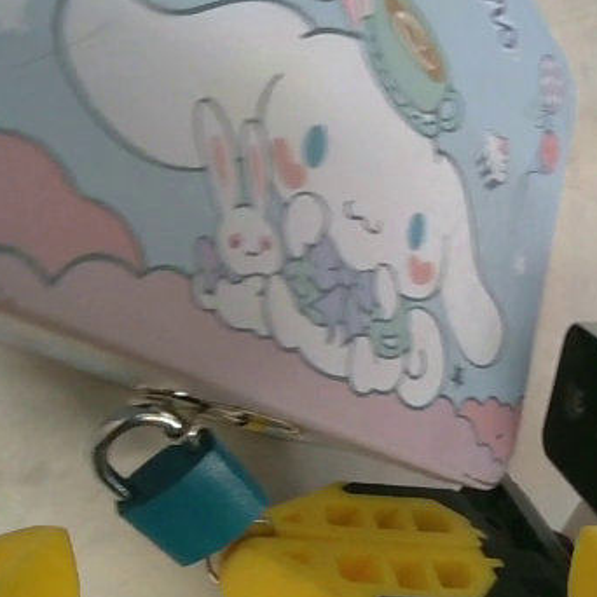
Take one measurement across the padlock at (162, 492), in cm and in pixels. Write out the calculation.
Actual size ≈ 2.4 cm
Edges: (130, 523), (217, 441)
Apparent size = √((217 − 130)² + (523 − 441)²) = 120 px
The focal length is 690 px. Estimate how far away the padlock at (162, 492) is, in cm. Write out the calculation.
Depth = focal length × actual size / apparent size = 690 × 2.4 / 120 = 13.8 cm
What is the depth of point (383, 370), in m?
0.143
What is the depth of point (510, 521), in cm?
19.7
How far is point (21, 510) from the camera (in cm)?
15.7
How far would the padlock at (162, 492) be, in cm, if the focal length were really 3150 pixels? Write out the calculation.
Depth = focal length × actual size / apparent size = 3150 × 2.4 / 120 = 63.0 cm
